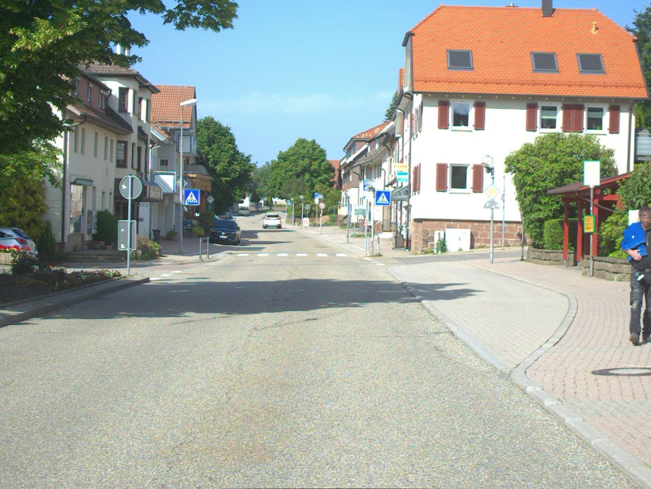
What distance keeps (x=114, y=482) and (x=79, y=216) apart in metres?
50.4

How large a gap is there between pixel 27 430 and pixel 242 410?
2.01 metres

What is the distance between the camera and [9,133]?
22.1 m

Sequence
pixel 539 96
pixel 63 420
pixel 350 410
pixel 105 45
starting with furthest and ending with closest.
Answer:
1. pixel 539 96
2. pixel 105 45
3. pixel 350 410
4. pixel 63 420

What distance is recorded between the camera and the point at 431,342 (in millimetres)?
19083

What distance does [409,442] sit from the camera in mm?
9959

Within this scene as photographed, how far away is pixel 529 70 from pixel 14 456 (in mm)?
57473

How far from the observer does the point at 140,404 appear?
1208cm

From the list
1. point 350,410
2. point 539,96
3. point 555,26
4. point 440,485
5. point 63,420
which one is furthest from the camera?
point 555,26

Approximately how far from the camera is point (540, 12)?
68702mm

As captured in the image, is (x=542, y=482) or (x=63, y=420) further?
(x=63, y=420)

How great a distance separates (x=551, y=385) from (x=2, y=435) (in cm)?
561

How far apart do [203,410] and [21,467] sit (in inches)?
116

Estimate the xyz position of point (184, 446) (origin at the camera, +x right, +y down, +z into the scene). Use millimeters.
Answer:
(-990, 1413, 9837)

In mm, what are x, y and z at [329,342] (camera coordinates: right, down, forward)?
(58, 1317, 18851)

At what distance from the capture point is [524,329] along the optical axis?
21.6 metres

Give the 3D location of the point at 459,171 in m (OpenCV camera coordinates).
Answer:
(6.13, -3.30, 63.86)

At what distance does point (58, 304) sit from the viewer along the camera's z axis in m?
24.8

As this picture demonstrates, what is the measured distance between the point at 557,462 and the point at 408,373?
18.9 feet

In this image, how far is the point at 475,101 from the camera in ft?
210

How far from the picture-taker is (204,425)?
1091cm

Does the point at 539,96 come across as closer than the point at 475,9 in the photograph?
Yes

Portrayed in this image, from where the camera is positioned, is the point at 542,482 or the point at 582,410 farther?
the point at 582,410
